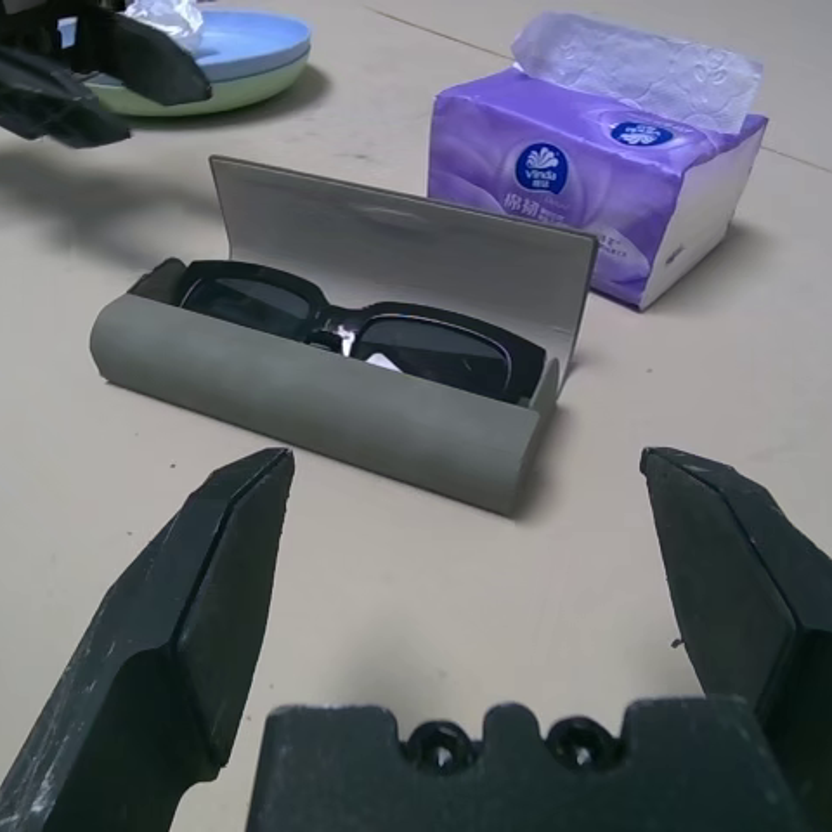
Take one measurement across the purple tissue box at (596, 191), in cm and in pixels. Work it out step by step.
True span ≈ 14.0 cm
Edges: (429, 159), (731, 217)
Span in pixels = √((731 − 429)² + (217 − 159)²) = 308 px
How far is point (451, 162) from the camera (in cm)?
31.3
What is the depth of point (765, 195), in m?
0.387
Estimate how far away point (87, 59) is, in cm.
30.1
